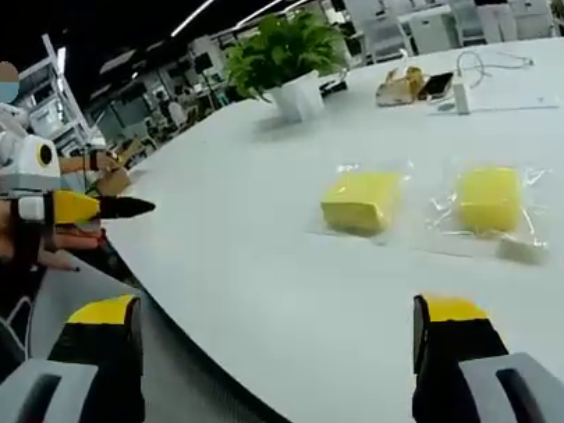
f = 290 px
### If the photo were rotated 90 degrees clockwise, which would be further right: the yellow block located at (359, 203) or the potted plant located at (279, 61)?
the potted plant

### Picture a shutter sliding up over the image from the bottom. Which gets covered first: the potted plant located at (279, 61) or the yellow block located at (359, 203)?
the yellow block

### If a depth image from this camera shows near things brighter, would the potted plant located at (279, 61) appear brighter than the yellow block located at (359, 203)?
no

